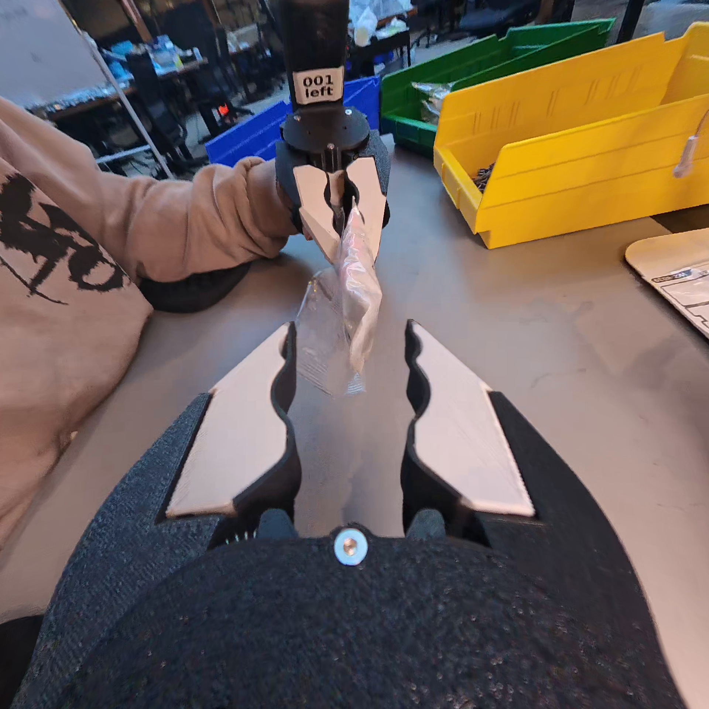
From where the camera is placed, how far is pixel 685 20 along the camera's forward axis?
3027 mm

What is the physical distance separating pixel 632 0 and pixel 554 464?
3640mm

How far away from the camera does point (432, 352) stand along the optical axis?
0.111 meters

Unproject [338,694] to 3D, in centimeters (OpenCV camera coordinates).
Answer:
(-0.2, 4.3, 3.7)

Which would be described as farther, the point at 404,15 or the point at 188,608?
the point at 404,15

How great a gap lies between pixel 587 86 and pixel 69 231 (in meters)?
0.620

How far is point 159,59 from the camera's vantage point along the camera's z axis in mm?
3435

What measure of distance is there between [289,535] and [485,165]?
0.516 metres

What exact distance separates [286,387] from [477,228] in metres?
0.280

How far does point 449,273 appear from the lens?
312 mm

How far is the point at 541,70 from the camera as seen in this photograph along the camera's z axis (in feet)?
1.165

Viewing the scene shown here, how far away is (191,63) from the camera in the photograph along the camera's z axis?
3.234 metres

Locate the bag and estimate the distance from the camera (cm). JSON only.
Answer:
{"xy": [356, 291], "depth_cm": 15.8}

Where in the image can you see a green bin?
[479, 65]

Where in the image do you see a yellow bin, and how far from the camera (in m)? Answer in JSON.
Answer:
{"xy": [575, 153], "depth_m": 0.244}

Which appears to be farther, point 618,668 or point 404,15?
point 404,15

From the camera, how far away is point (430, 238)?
1.188 feet

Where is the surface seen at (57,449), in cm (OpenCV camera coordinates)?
(-27.3, 8.7, 27.4)

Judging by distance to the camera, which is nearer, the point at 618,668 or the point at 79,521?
the point at 618,668

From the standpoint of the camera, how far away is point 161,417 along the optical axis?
273mm

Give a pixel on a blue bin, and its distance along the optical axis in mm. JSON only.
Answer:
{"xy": [249, 134], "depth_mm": 567}
